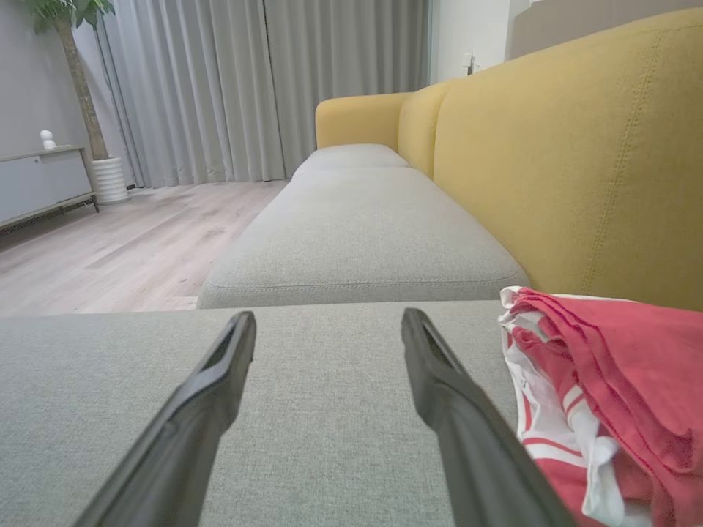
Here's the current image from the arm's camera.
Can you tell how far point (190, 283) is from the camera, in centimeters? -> 139
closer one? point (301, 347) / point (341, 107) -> point (301, 347)
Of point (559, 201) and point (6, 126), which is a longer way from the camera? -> point (6, 126)
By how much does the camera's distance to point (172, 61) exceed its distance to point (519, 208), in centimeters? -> 257
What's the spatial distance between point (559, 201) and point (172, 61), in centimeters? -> 374
